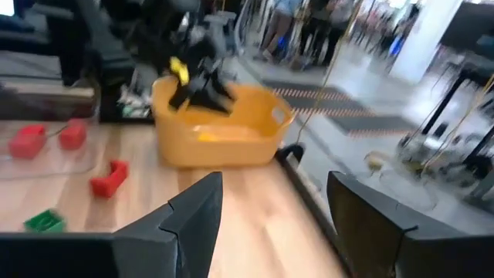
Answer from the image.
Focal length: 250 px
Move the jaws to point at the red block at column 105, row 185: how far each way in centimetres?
23.5 cm left, 14.4 cm down.
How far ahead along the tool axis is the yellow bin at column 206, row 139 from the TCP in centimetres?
33.9 cm.
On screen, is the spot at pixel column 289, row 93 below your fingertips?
No.
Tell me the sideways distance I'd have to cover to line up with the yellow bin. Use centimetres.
9.3 cm left.
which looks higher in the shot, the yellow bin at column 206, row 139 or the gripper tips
The yellow bin at column 206, row 139.
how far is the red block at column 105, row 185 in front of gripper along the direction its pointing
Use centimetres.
23.7 cm.
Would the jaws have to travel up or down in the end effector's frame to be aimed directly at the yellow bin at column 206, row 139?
Down.
